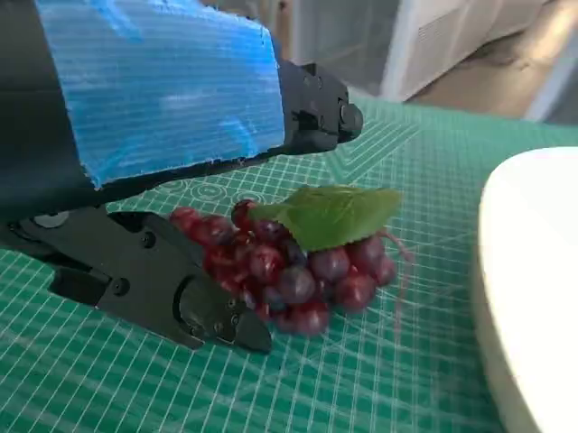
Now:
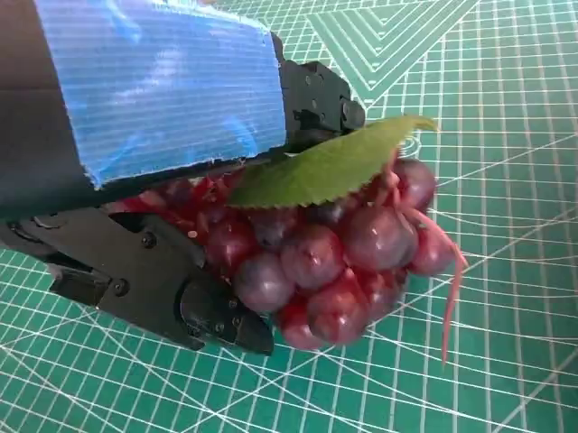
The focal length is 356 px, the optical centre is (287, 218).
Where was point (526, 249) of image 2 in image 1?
[443, 302]
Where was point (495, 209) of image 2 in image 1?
[424, 274]
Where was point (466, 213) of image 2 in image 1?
[404, 274]
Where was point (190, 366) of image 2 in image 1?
[200, 368]
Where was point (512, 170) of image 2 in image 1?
[435, 249]
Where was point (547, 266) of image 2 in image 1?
[455, 314]
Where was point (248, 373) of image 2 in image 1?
[250, 374]
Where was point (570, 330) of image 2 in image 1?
[465, 354]
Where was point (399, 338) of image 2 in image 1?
[361, 354]
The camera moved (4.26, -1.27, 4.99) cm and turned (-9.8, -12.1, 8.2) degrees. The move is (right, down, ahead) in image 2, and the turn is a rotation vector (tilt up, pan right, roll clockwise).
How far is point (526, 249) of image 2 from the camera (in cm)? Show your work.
Same point in image 1: (443, 302)
Lens distortion: small
Corrected for the turn = (443, 302) rotated by (9.8, 12.1, -8.2) degrees = (546, 215)
Parallax in y = 215 − 249 = -34 px
Pixels from centre = 215 − 218 = -3 px
Depth = (focal length × move down − pixels from centre × move ahead) / parallax = (356 × (-1.27) − (-3) × 4.99) / (-34) = (-452.12 − (-14.97)) / (-34) = -437.15 / (-34) = 12.9 cm
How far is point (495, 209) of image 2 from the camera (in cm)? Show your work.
Same point in image 1: (424, 274)
Lens distortion: small
Corrected for the turn = (424, 274) rotated by (9.8, 12.1, -8.2) degrees = (521, 188)
Parallax in x = 521 − 495 = 26 px
Pixels from centre = 521 − 287 = 234 px
Depth = (focal length × move right − pixels from centre × move ahead) / parallax = (356 × 4.26 − 234 × 4.99) / 26 = (1516.56 − 1167.66) / 26 = 348.9 / 26 = 13.4 cm
